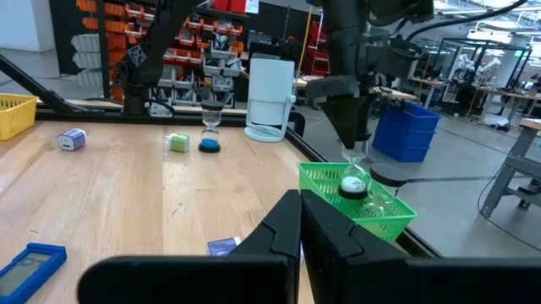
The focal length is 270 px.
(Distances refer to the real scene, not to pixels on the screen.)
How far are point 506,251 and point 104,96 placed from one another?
3.222 metres

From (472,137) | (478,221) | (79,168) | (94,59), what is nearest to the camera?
(79,168)

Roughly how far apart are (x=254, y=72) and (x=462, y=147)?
4073mm

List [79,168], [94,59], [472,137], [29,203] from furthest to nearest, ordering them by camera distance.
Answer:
[472,137] > [94,59] > [79,168] > [29,203]

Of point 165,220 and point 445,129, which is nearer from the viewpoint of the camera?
point 165,220

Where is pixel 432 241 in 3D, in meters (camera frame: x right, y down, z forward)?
(1.014, 0.558, 1.723)

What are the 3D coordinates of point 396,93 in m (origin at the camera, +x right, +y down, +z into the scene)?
(1.237, -0.602, 2.731)

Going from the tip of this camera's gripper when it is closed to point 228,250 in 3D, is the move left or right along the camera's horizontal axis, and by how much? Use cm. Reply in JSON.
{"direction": "left", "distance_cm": 5.5}

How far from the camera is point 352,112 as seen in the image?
0.350 metres

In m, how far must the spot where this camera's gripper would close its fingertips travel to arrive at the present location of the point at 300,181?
0.317

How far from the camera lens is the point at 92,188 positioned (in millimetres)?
389

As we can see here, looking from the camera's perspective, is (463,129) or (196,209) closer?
(196,209)

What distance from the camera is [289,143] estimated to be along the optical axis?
2.228 ft

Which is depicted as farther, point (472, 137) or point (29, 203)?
point (472, 137)

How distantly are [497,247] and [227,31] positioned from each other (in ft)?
7.871

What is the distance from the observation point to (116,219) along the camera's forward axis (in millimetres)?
336

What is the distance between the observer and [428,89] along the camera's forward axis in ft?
15.633

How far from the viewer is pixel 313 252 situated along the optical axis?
8.1cm

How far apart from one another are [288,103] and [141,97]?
0.350 metres

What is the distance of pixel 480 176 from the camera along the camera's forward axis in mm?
2845

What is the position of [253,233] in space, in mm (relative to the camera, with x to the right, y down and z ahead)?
(-5, 20, 69)

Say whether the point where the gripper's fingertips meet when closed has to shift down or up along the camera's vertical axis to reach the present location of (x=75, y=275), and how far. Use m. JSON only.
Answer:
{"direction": "down", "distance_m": 0.098}

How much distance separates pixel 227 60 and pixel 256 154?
176.9 centimetres

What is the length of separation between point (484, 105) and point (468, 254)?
4.047m

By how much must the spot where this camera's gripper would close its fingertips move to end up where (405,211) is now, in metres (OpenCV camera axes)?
(0.161, 0.057, 0.242)

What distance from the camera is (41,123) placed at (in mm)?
570

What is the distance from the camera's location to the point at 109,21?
2.103 meters
